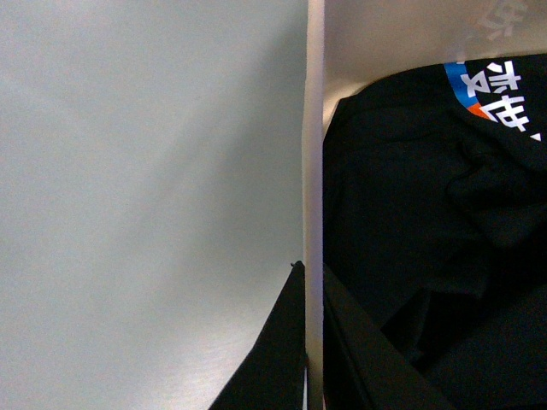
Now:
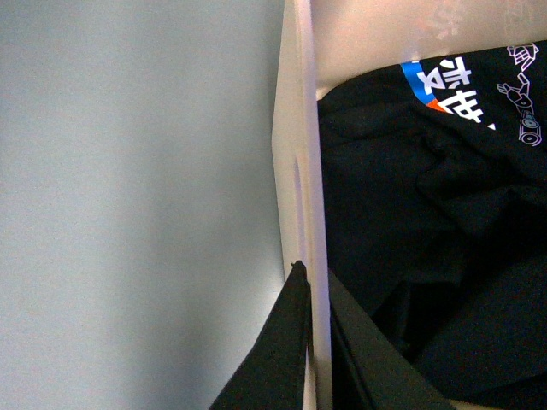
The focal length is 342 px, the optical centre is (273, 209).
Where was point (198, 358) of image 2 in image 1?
[241, 286]
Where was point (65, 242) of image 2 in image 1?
[126, 172]
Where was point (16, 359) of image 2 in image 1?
[79, 274]
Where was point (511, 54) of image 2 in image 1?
out of view
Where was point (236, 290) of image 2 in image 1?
[279, 226]
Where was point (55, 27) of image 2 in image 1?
out of view
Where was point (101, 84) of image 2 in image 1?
[167, 30]
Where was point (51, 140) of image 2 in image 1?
[119, 79]
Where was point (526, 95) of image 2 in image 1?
out of view
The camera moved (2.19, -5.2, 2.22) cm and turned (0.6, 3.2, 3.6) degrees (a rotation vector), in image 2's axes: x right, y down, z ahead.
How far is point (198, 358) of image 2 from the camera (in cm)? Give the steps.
Match in image 1: (241, 286)
Lens distortion: small
With the camera's turn undone = (241, 286) rotated by (-0.6, -3.2, -3.6) degrees = (227, 293)
Disparity in y = 293 - 358 = -65 px
Pixels from centre = 293 - 209 = 84 px
Depth = (focal length · move down - pixels from centre · move ahead) / disparity = (342 · (-5.2) - 84 · 2.22) / (-65) = (-1778.4 - 186.48) / (-65) = -1964.88 / (-65) = 30.2 cm
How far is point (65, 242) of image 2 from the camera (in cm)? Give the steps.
Match in image 1: (126, 172)
Lens distortion: small
With the camera's turn undone = (126, 172) rotated by (-0.6, -3.2, -3.6) degrees = (101, 185)
Disparity in y = 185 - 242 = -57 px
Pixels from centre = 185 - 209 = -24 px
Depth = (focal length · move down - pixels from centre · move ahead) / disparity = (342 · (-5.2) - (-24) · 2.22) / (-57) = (-1778.4 - (-53.28)) / (-57) = -1725.12 / (-57) = 30.3 cm
